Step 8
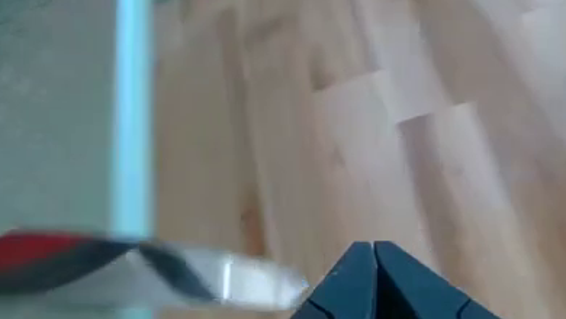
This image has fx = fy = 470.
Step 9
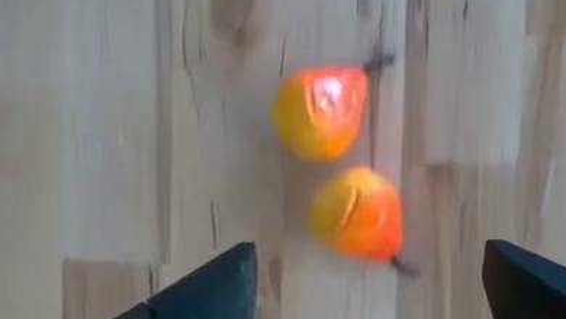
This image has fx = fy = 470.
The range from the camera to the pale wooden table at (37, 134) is 19.5 cm.
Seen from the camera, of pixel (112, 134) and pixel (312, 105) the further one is pixel (112, 134).
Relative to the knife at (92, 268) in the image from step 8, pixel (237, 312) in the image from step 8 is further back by 14.9 cm.
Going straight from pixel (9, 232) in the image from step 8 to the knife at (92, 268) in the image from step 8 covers 3.5 cm.
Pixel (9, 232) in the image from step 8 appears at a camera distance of 13.1 cm.
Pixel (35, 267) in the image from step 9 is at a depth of 19.5 cm.
